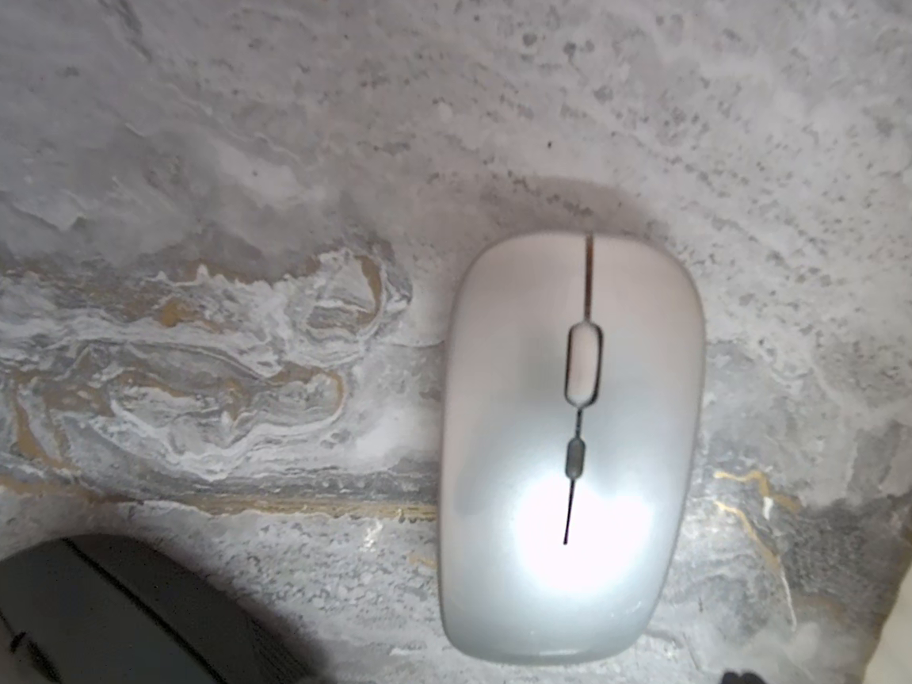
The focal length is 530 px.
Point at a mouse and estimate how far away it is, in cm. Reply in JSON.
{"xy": [574, 344], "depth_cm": 11.3}
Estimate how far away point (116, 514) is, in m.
0.135
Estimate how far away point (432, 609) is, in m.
0.152
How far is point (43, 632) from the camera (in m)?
0.122
